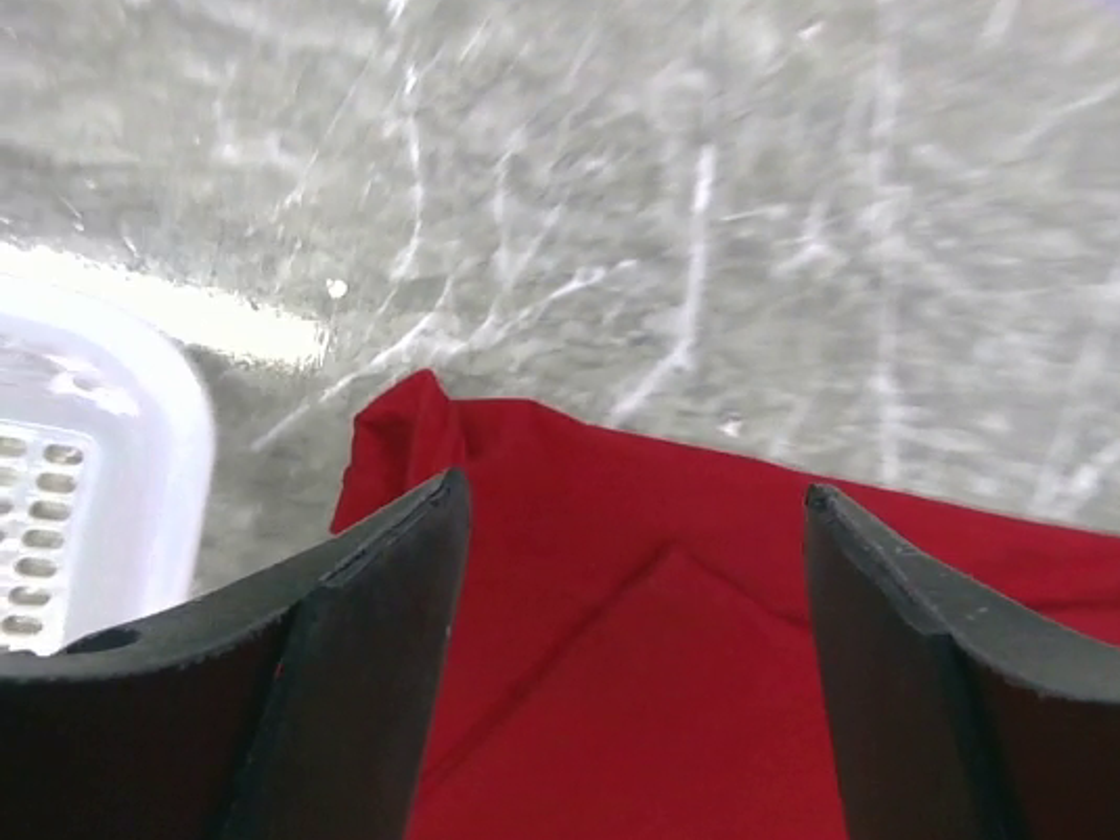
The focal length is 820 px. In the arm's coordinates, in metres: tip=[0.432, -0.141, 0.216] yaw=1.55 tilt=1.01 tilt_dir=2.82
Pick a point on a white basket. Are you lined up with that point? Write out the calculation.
White basket: pixel (109, 551)
Spot straight below the gripper: (445, 467)
Error right in the picture ~ -0.112 m
Error up in the picture ~ -0.029 m
Picture right, in the arm's axes = (cos(yaw), sin(yaw)) = (cos(1.55), sin(1.55)) = (0.021, 1.000)
Picture up, in the arm's axes = (-sin(yaw), cos(yaw)) = (-1.000, 0.021)
Move = error right * picture right + error up * picture up = -0.112 * (0.021, 1.000) + (-0.029) * (-1.000, 0.021) = (0.027, -0.113) m
Goal = tip + move = (0.432, -0.141) + (0.027, -0.113) = (0.459, -0.254) m
Distance to move = sqrt(0.027**2 + (-0.113)**2) = 0.116 m
Lined up (within 0.02 m)? 0.116 >= 0.02, so no
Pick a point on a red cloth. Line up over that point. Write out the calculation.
Red cloth: pixel (631, 740)
Spot straight below the gripper: (445, 467)
Error right in the picture ~ 0.080 m
Error up in the picture ~ -0.116 m
Picture right, in the arm's axes = (cos(yaw), sin(yaw)) = (cos(1.55), sin(1.55)) = (0.021, 1.000)
Picture up, in the arm's axes = (-sin(yaw), cos(yaw)) = (-1.000, 0.021)
Move = error right * picture right + error up * picture up = 0.080 * (0.021, 1.000) + (-0.116) * (-1.000, 0.021) = (0.118, 0.078) m
Goal = tip + move = (0.432, -0.141) + (0.118, 0.078) = (0.550, -0.063) m
Distance to move = sqrt(0.118**2 + 0.078**2) = 0.141 m
Lined up before moving (within 0.02 m)? 0.141 >= 0.02, so no
